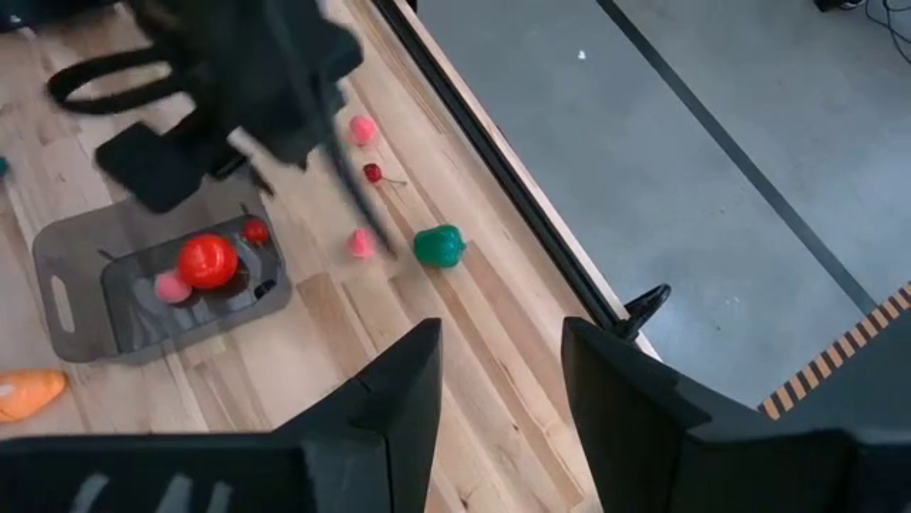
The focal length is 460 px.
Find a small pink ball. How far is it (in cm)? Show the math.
Position in the image: (172, 289)
Opposite edges: (159, 274), (181, 300)
Span in the image = √((181 - 159)² + (300 - 274)²) = 34 px
Real span ≈ 3.4 cm
Depth = focal length · real span / span in the image = 460 · 3.4 / 34 = 46.0 cm
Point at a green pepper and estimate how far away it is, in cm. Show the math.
Position in the image: (441, 247)
Opposite edges: (413, 246), (466, 246)
Span in the image = 466 - 413 = 53 px
Real span ≈ 6.0 cm
Depth = focal length · real span / span in the image = 460 · 6.0 / 53 = 52.1 cm
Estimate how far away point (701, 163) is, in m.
1.766
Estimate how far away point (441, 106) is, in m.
0.627
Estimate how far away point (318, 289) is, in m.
0.513
